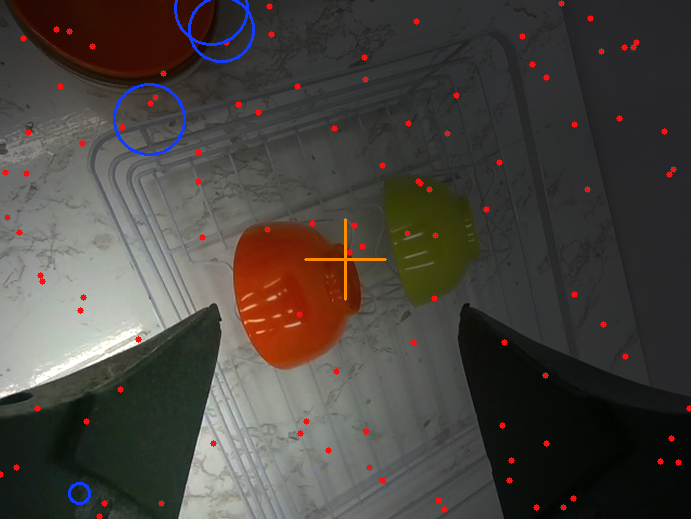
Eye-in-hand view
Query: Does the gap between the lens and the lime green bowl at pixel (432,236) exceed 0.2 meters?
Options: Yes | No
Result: Yes
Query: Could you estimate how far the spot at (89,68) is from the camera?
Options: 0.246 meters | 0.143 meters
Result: 0.246 meters
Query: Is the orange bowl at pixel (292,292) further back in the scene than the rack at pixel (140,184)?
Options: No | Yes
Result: No
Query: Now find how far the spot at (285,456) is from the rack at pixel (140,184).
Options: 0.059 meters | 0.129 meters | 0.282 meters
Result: 0.282 meters
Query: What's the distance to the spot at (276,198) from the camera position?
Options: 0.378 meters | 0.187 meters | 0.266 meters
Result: 0.378 meters
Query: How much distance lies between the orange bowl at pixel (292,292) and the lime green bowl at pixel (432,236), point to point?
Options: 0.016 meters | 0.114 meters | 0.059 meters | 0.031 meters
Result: 0.114 meters
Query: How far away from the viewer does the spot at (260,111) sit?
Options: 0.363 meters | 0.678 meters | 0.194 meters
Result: 0.363 meters
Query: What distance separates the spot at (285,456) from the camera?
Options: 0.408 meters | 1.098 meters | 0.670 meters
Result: 0.408 meters
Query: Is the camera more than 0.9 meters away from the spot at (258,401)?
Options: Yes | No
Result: No
